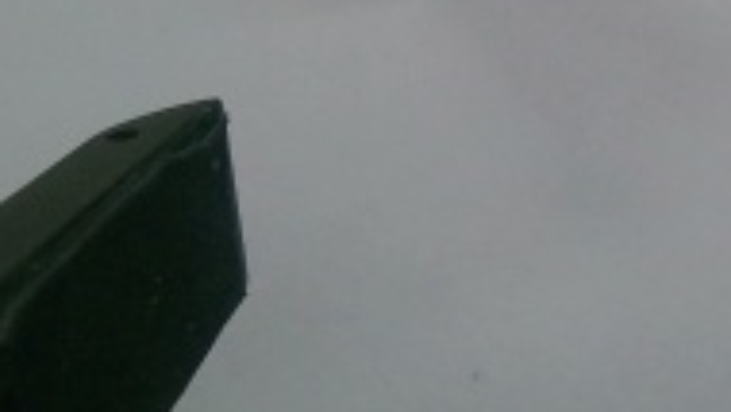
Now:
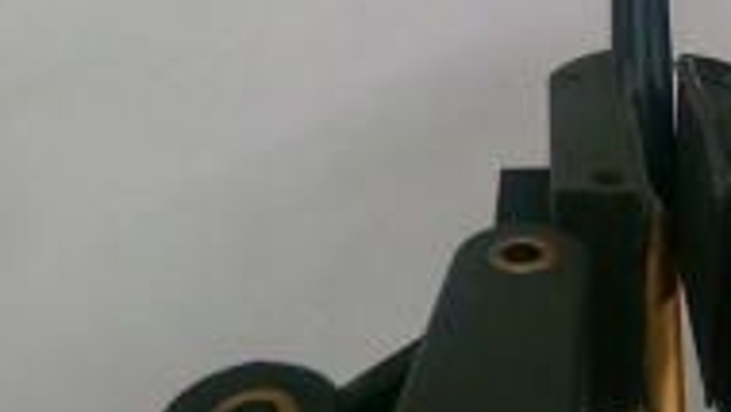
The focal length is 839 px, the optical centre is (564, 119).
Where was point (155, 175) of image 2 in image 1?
out of view
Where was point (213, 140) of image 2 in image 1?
out of view
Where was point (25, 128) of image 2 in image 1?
out of view
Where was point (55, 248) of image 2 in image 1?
out of view
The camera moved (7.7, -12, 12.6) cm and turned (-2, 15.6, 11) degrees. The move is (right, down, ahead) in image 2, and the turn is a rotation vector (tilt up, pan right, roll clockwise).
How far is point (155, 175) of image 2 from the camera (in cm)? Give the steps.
Match in image 1: out of view, so can't triangulate
Depth ≈ 22.4 cm
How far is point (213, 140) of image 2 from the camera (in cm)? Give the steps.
Match in image 1: out of view, so can't triangulate
Depth ≈ 23.8 cm
